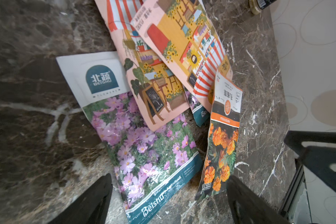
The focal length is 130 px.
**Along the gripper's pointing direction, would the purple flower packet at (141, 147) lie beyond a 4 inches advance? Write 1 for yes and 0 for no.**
0

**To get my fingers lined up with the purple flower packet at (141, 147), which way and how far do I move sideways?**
Something like 0.029 metres to the left.

